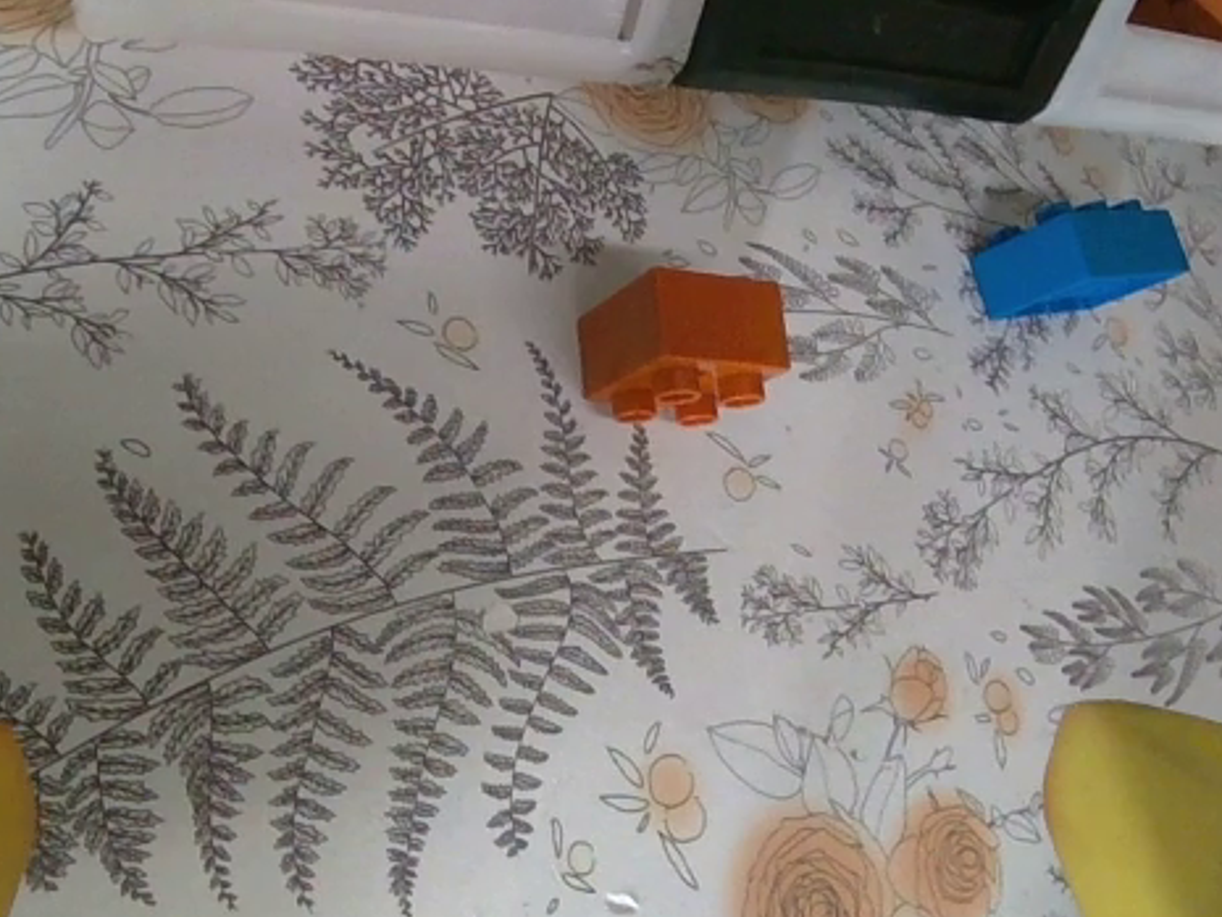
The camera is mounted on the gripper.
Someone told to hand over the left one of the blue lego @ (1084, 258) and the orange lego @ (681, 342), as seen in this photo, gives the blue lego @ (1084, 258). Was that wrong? yes
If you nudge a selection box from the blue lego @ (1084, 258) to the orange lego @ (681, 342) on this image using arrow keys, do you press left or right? left
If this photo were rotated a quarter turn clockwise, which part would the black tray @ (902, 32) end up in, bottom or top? bottom
